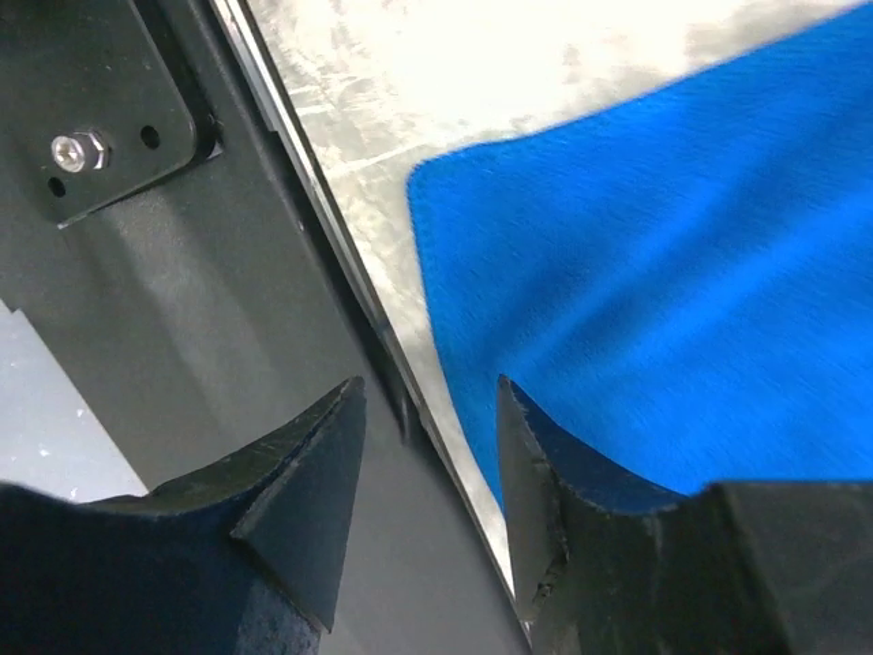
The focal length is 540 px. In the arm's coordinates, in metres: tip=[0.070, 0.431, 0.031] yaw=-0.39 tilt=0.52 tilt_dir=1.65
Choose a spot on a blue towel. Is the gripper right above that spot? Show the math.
Blue towel: at (656, 259)
Where the gripper would land: (443, 365)
Offset right in the image: about 0.057 m
Offset up in the image: about 0.038 m
Image right, in the arm's axes = (cos(yaw), sin(yaw)) = (cos(-0.39), sin(-0.39)) = (0.925, -0.380)
Image up, in the arm's axes = (-sin(yaw), cos(yaw)) = (0.380, 0.925)
Move = offset right * image right + offset up * image up = 0.057 * (0.925, -0.380) + 0.038 * (0.380, 0.925) = (0.067, 0.013) m
Goal = tip + move = (0.070, 0.431) + (0.067, 0.013) = (0.137, 0.444) m
Distance to move = sqrt(0.067^2 + 0.013^2) = 0.068 m
Lined up (within 0.02 m)? 0.068 >= 0.02, so no
